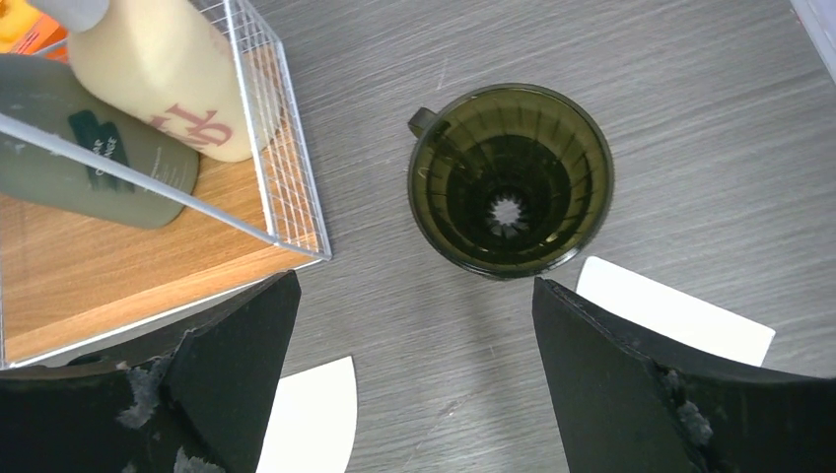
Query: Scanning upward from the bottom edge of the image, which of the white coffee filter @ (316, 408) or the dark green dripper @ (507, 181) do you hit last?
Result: the dark green dripper
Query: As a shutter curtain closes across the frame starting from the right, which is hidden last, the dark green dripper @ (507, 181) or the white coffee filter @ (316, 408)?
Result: the white coffee filter
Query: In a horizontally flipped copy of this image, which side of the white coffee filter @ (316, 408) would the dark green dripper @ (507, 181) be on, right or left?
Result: left
